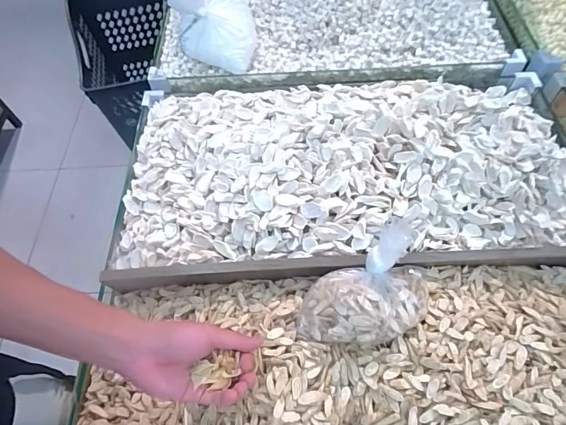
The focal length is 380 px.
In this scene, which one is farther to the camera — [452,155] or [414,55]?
[414,55]

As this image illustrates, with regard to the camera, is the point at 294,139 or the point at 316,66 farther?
the point at 316,66

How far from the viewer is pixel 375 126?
0.60 m

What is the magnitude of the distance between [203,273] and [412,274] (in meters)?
0.27

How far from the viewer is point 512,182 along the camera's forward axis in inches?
21.42

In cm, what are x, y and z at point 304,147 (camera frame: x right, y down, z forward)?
(3.3, -10.1, 58.6)

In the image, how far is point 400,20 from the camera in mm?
807

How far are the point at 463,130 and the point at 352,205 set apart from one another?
0.24 metres

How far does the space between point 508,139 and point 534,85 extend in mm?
232

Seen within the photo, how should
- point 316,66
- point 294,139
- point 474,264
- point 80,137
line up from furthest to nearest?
1. point 80,137
2. point 316,66
3. point 294,139
4. point 474,264

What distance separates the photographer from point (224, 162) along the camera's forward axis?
0.60 meters

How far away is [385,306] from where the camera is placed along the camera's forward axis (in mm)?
429

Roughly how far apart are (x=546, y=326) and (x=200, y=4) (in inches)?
30.87

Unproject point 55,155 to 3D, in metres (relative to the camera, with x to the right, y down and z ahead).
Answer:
(-1.080, -0.271, 1.780)

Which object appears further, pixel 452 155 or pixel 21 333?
pixel 452 155

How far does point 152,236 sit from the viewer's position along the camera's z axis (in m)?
0.57

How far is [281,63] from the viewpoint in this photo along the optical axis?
31.79 inches

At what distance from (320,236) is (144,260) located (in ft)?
0.84

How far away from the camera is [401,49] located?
2.574 ft

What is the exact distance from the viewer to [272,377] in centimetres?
40.5

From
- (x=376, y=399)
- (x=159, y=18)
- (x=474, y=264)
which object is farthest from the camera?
(x=159, y=18)

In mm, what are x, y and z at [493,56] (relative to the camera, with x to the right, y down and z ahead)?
(443, -329, 790)

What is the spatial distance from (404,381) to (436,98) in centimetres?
45.7
